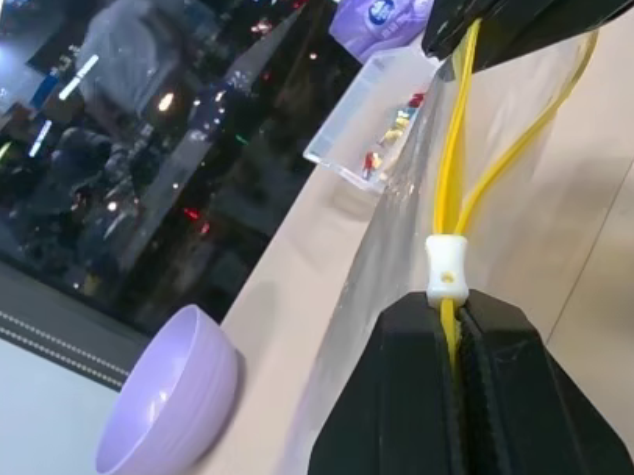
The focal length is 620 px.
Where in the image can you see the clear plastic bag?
(319, 400)

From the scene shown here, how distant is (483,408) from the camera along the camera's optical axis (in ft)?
0.215

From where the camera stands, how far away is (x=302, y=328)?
0.424 m

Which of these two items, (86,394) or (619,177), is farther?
(86,394)

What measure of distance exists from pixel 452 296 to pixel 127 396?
0.444m

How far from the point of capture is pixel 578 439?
0.201 ft

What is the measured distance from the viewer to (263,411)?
1.318 feet

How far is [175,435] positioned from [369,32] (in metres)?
0.398

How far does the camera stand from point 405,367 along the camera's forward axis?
0.229 feet

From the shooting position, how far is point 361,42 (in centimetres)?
60.7

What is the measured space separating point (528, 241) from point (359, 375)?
0.209m

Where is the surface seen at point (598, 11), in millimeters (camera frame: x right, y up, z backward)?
(52, 42, -110)

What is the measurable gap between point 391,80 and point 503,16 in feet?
1.360

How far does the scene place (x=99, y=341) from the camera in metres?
0.728

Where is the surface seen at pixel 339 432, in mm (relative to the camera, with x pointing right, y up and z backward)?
(3, -21, -67)

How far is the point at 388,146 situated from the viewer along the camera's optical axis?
1.515ft

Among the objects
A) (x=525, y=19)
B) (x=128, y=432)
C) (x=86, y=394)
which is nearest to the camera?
(x=525, y=19)

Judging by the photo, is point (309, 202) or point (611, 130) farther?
point (309, 202)
